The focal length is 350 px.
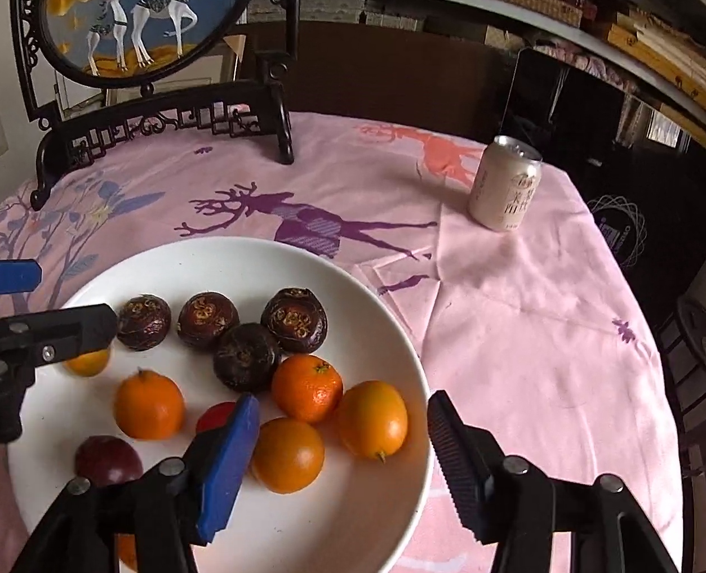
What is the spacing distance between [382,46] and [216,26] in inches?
27.52

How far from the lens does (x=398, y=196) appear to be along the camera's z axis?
1.179 ft

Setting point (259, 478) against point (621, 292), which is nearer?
point (259, 478)

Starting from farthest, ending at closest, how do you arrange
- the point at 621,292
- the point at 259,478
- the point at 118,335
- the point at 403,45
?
the point at 403,45 > the point at 621,292 > the point at 118,335 > the point at 259,478

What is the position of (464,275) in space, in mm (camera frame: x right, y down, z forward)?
(92, -10, 277)

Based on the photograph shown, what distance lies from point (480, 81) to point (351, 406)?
1.006m

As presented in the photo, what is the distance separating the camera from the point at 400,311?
9.57 inches

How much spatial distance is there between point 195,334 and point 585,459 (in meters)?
0.266

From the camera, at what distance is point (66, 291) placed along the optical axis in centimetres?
23.1

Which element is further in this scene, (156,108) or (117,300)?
(156,108)

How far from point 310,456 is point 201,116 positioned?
1.486ft

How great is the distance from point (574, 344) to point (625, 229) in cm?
98.4

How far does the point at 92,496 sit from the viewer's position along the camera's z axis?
0.175 ft

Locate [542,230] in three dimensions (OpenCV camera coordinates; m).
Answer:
(0.215, -0.067, 0.349)

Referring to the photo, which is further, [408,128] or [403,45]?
[403,45]

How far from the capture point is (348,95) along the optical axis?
3.150 feet

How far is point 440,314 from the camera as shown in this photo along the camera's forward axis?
0.805ft

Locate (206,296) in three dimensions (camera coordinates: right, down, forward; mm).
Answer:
(-94, 6, 210)

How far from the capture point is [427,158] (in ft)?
1.457

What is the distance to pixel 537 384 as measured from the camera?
21.2 centimetres

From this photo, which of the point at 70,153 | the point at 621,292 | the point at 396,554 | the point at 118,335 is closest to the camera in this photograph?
the point at 396,554

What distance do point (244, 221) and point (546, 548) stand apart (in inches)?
12.33

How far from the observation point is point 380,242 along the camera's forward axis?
29.7cm
